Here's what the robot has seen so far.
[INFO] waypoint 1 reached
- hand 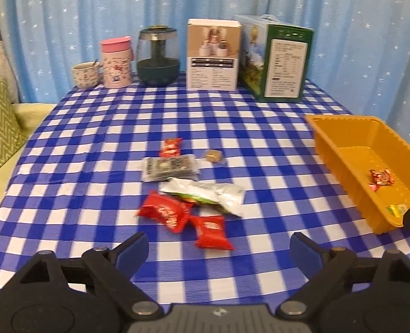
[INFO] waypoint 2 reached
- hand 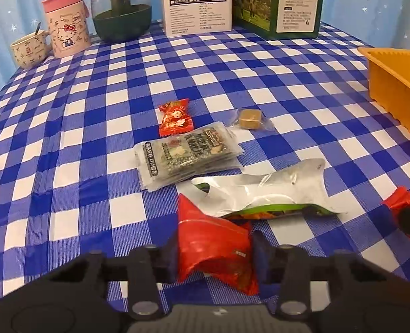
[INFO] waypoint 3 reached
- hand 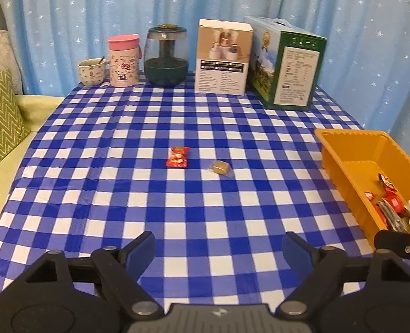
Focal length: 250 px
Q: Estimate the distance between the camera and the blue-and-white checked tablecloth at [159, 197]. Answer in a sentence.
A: The depth is 373 mm.
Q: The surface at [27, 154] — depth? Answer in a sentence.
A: I'd say 419 mm.
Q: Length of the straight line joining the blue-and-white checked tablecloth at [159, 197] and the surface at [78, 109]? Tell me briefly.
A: About 360 mm apart.
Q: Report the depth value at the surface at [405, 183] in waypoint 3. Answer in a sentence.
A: The surface at [405, 183] in waypoint 3 sits about 395 mm away.
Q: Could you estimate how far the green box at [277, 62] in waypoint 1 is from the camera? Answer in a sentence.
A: The green box at [277, 62] in waypoint 1 sits about 551 mm away.
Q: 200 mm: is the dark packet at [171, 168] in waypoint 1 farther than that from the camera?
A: yes
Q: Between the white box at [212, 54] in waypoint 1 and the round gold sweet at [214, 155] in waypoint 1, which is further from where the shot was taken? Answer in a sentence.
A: The white box sits farther back.
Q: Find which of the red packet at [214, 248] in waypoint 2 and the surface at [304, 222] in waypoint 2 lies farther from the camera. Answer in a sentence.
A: The surface at [304, 222] in waypoint 2 is the farther one.
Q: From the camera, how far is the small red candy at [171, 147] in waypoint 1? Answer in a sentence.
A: The camera is 430 mm from the small red candy at [171, 147] in waypoint 1.
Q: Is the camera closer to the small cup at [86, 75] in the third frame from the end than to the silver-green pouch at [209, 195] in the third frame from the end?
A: no
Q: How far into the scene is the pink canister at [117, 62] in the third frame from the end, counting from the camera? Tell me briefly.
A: Around 634 mm.
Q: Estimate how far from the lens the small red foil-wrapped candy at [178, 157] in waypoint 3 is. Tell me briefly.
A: Approximately 426 mm.
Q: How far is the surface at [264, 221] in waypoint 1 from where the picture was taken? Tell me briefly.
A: About 330 mm from the camera.
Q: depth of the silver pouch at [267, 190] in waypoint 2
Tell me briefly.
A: Somewhere near 171 mm.
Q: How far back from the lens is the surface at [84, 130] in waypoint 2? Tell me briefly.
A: Maybe 256 mm.
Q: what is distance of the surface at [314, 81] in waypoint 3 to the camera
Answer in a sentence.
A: The camera is 566 mm from the surface at [314, 81] in waypoint 3.
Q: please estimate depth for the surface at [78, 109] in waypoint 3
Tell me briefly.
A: 557 mm or so.
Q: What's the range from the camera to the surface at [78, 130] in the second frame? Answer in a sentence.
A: The depth is 257 mm.
